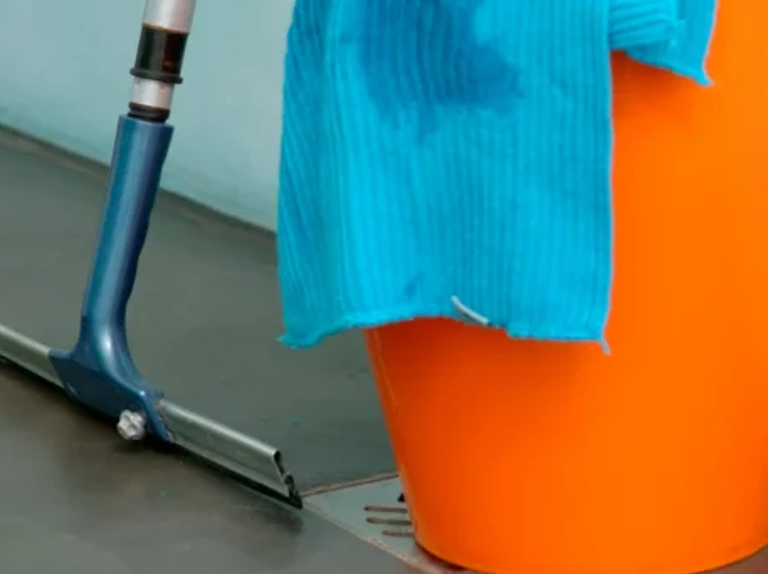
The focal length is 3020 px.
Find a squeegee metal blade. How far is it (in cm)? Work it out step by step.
Position in the image: (229, 448)
Edges: (155, 408), (301, 500)
Span in the image = √((301 − 155)² + (500 − 408)²) = 173 px
Physical span ≈ 8.2 cm
Depth = focal length × physical span ÷ span in the image = 3020 × 8.2 ÷ 173 = 143.1 cm
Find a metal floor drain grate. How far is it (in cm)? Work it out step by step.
Position in the image: (375, 519)
Edges: (326, 487), (456, 571)
Span in the image = √((456 − 326)² + (571 − 487)²) = 155 px
Physical span ≈ 7.3 cm
Depth = focal length × physical span ÷ span in the image = 3020 × 7.3 ÷ 155 = 142.2 cm
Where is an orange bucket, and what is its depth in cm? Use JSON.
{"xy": [681, 247], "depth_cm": 127.9}
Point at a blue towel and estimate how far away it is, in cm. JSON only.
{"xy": [469, 126], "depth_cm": 124.2}
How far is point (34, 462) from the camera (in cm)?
147.0
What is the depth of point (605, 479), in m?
1.32
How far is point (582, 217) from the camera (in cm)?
123.8
